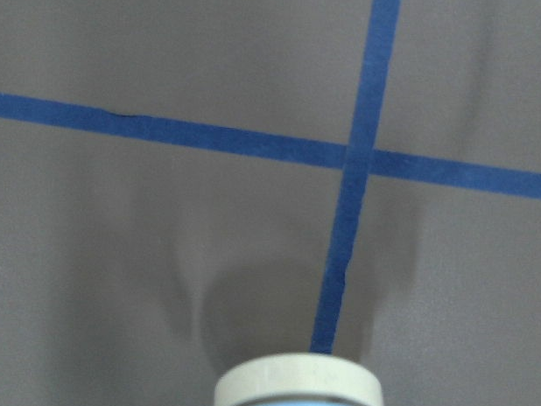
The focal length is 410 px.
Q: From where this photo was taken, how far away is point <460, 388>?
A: 175 mm.
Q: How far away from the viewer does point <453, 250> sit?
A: 162 mm.
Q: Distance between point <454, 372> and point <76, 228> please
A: 173 mm.
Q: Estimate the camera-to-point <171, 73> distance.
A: 156 mm.
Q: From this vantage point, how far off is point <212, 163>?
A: 162 mm.
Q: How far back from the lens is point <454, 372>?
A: 173 mm.
